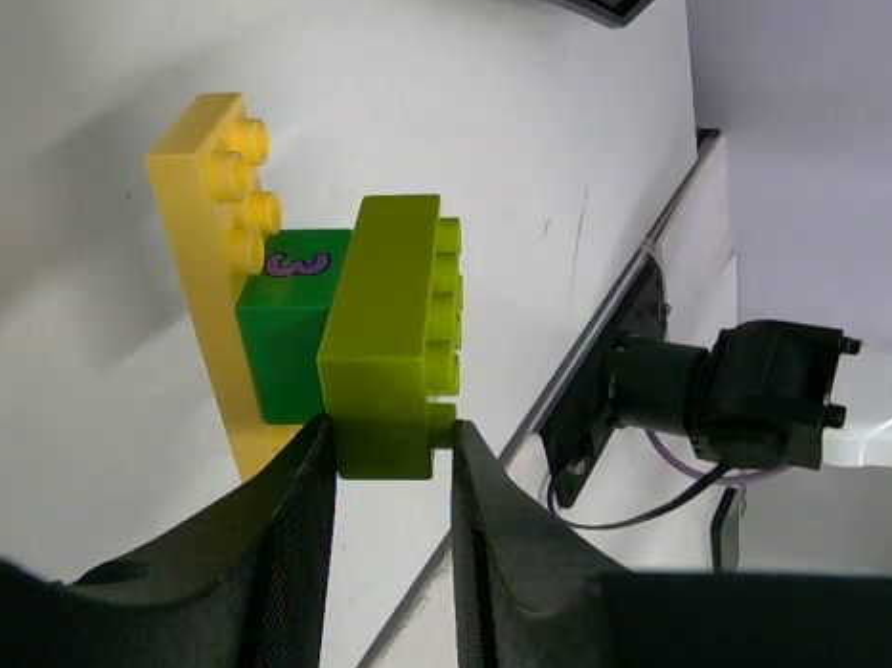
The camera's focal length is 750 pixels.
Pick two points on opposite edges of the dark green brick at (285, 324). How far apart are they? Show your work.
Physical span ≈ 4.1 cm
Edges: (268, 422), (302, 230)
Span in pixels = √((302 - 268)² + (422 - 230)²) = 195 px
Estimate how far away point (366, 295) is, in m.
0.14
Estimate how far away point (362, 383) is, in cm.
12.7
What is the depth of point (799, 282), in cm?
72.7
